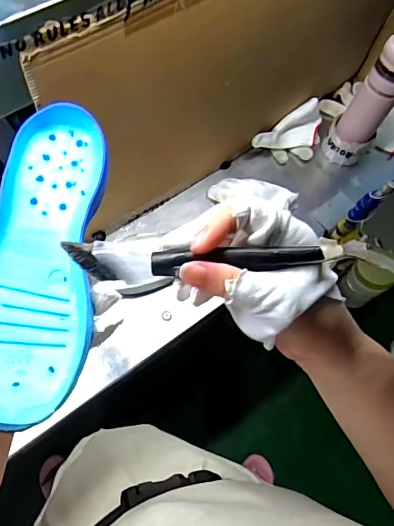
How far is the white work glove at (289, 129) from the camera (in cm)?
84.0
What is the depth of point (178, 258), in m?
0.255
